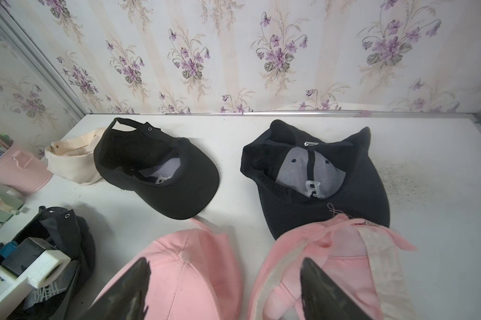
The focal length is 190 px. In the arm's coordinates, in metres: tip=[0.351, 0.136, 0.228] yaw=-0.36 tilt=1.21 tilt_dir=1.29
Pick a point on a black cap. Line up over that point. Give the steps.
Black cap: at (291, 209)
Where the gripper would land: (250, 310)
Offset right in the picture ≈ 0.079 m
Offset up in the picture ≈ 0.128 m
Picture right, in the arm's axes = (cos(yaw), sin(yaw)) = (cos(-0.36), sin(-0.36)) = (0.936, -0.352)
Picture up, in the arm's axes = (-sin(yaw), cos(yaw)) = (0.352, 0.936)
Move = offset right × picture right + offset up × picture up = 0.079 × (0.936, -0.352) + 0.128 × (0.352, 0.936) = (0.119, 0.092) m
Goal = tip + move = (0.351, 0.136) + (0.119, 0.092) = (0.470, 0.228) m
Length of the move = √(0.119² + 0.092²) = 0.150 m
Lined up before the move (within 0.02 m)? 0.150 ≥ 0.02, so no
